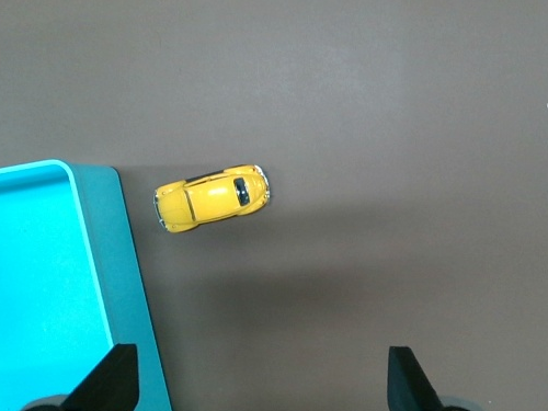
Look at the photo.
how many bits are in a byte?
eight bits
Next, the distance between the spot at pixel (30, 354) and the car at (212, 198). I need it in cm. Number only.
26.2
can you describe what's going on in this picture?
a small yellow toy car sits on a plain grey surface, next to a bright blue container that's partly cut off at the left. two dark gripper fingers poke in at the bottom edge, and there's a soft shadow across the surface.
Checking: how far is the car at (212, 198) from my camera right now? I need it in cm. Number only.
39.5
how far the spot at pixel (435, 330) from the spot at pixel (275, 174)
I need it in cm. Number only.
22.9
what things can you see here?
i can see a yellow toy car, a blue bin, and two black gripper fingers on a grey surface.
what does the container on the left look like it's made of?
it looks like it's made of plastic.
